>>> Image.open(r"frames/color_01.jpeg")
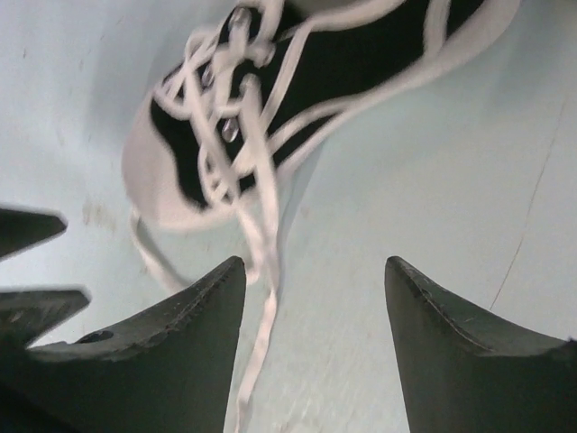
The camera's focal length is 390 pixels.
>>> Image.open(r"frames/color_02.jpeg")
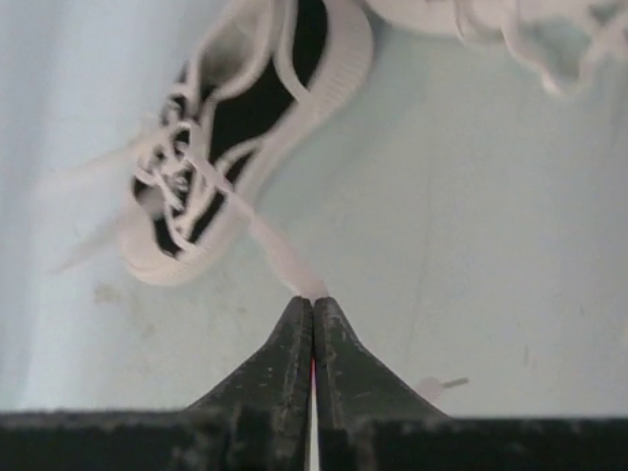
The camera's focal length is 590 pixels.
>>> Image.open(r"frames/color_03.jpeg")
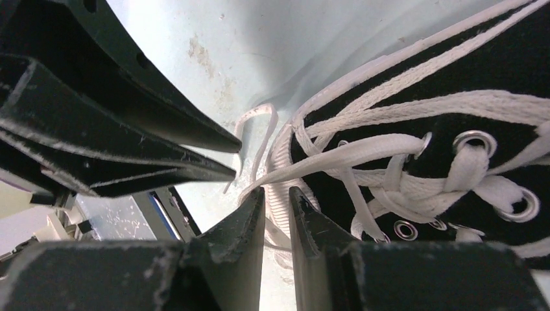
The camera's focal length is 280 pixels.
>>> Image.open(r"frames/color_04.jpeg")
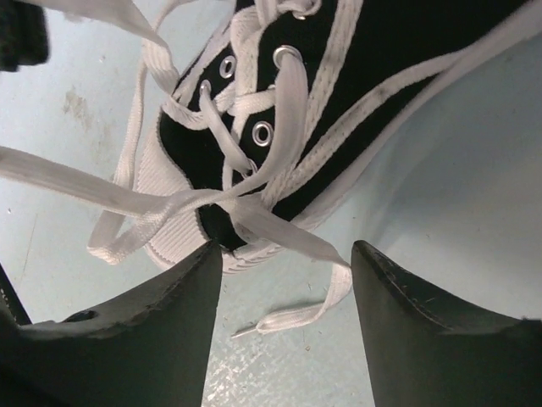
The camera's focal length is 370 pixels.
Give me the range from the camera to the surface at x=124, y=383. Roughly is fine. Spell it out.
sixty-four millimetres
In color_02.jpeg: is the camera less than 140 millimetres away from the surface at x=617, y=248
no
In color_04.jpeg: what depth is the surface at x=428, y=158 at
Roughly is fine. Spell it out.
one hundred forty-nine millimetres
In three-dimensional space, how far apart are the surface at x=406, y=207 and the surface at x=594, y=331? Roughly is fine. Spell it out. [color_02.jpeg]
one hundred twenty-five millimetres
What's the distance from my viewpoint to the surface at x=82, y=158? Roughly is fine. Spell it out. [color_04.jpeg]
two hundred sixty-one millimetres
